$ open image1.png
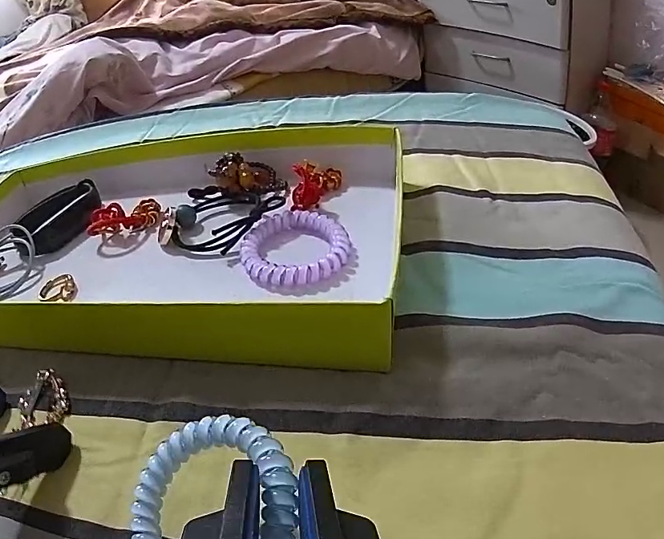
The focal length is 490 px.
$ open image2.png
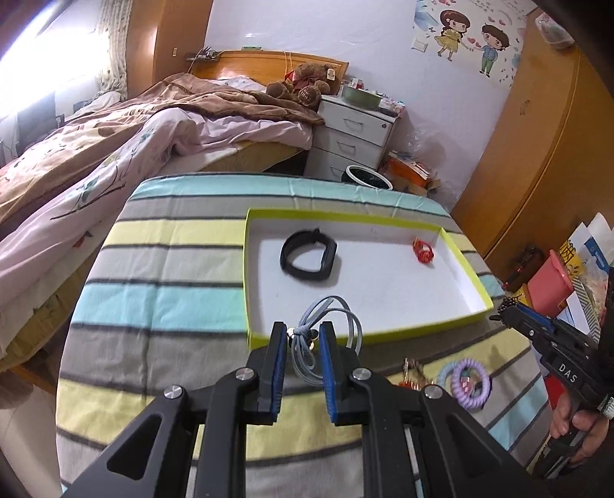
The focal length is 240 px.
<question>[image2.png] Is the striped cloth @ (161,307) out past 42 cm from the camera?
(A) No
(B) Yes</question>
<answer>(A) No</answer>
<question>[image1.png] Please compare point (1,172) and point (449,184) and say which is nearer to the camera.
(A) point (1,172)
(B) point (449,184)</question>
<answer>(B) point (449,184)</answer>
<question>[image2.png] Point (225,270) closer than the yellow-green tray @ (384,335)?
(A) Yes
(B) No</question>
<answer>(B) No</answer>
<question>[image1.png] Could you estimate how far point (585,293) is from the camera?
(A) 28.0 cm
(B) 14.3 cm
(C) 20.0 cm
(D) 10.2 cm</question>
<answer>(C) 20.0 cm</answer>
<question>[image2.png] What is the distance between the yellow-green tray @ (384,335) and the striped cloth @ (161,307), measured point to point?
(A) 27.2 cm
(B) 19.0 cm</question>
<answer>(B) 19.0 cm</answer>
